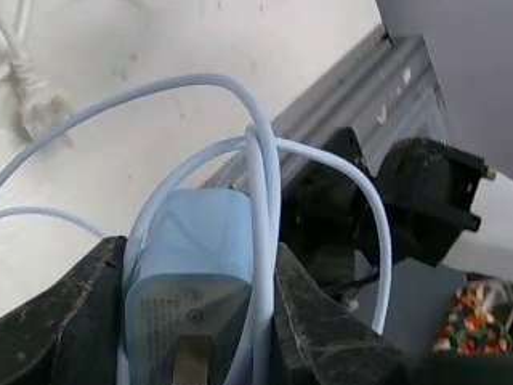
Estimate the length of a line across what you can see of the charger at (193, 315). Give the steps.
Physical span ≈ 2.4 cm
Edge pixels: (125, 298), (243, 328)
Span in the image = sqrt((243 - 125)^2 + (328 - 298)^2) = 122 px
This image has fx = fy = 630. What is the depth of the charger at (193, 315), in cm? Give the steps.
Depth = focal length * physical span / span in the image = 630 * 2.4 / 122 = 12.4 cm
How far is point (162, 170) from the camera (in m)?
0.44
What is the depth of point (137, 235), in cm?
13.8
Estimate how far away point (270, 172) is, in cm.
14.3
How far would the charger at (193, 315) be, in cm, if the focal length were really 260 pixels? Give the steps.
Depth = focal length * physical span / span in the image = 260 * 2.4 / 122 = 5.1 cm
